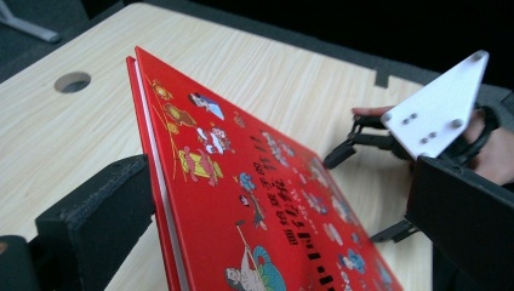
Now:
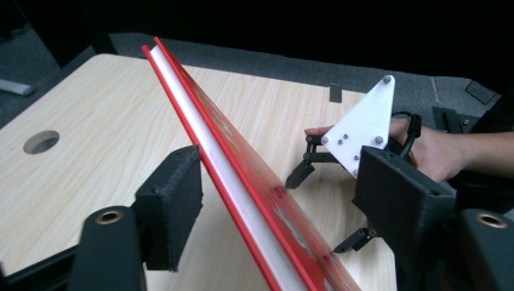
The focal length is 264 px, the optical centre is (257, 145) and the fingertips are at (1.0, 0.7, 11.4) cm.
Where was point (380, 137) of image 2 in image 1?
[459, 120]
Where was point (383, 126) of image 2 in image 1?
[464, 109]
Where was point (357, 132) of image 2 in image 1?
[429, 113]
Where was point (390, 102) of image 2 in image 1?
[476, 84]
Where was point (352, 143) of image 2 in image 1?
[421, 124]
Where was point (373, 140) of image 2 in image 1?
[450, 123]
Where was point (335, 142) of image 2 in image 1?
[399, 121]
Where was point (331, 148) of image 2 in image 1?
[394, 126]
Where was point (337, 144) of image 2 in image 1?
[402, 124]
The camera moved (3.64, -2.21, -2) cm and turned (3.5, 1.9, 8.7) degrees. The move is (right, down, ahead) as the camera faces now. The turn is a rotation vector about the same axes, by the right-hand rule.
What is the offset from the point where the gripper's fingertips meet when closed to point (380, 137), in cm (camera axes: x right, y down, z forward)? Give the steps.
Match in image 1: (459, 120)
Lens distortion: small
With the camera's turn undone = (459, 120) rotated by (-3.5, -1.9, -8.7) degrees = (439, 108)
Parallax in x = 439 - 380 = 59 px
Pixels from centre = 439 - 257 = 182 px
Depth = (focal length * move right - pixels from centre * move ahead) / parallax = (264 * 3.64 - 182 * (-2)) / 59 = (960.96 - (-364)) / 59 = 1324.96 / 59 = 22.5 cm
Right of the camera = (x - centre x) * depth / focal length = (380 - 257) * 22.5 / 264 = 10.5 cm
Down from the camera = (y - centre y) * depth / focal length = (137 - 145) * 22.5 / 264 = -0.7 cm
Offset = (right, down, depth) - fingertips = (10.5, -0.7, 22.5) - (1.0, 0.7, 11.4) = (9.5, -1.4, 11.1) cm
Between the fingers? no
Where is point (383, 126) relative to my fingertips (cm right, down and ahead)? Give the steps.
Match in image 1: (464, 109)
Lens distortion: small
With the camera's turn undone = (464, 109) rotated by (-3.5, -1.9, -8.7) degrees = (442, 97)
Parallax in x = 442 - 383 = 59 px
Pixels from centre = 442 - 257 = 185 px
Depth = (focal length * move right - pixels from centre * move ahead) / parallax = (264 * 3.64 - 185 * (-2)) / 59 = (960.96 - (-370)) / 59 = 1330.96 / 59 = 22.6 cm
Right of the camera: about 10.9 cm
Down from the camera: about -1.6 cm
Offset = (right, down, depth) - fingertips = (10.9, -1.6, 22.6) - (1.0, 0.7, 11.4) = (9.9, -2.3, 11.2) cm
Between the fingers? no
